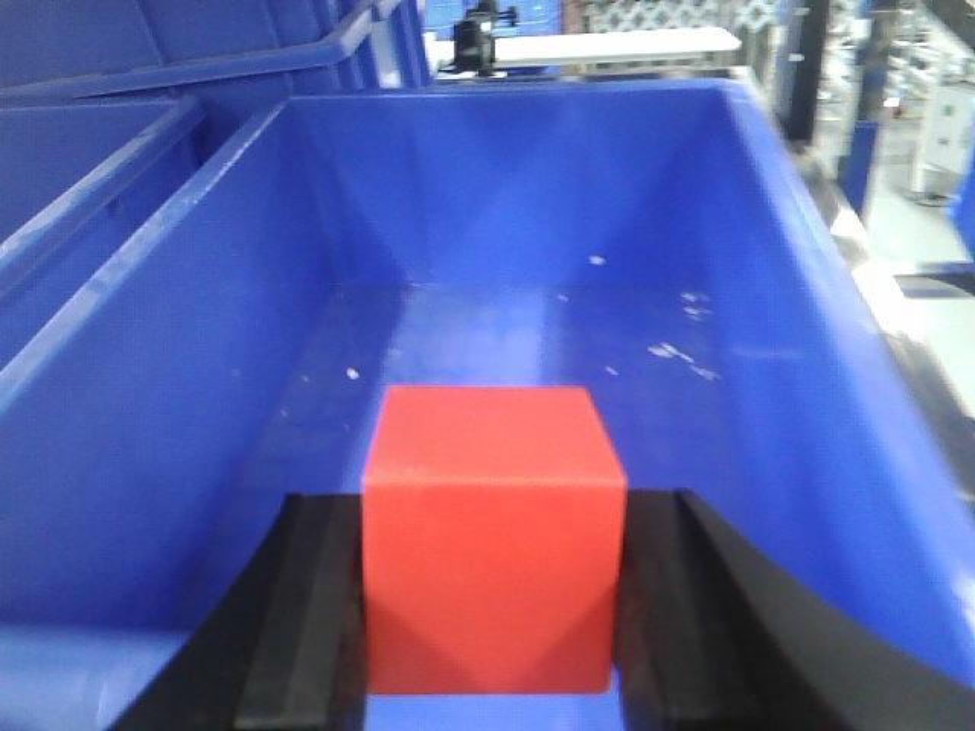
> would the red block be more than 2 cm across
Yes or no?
Yes.
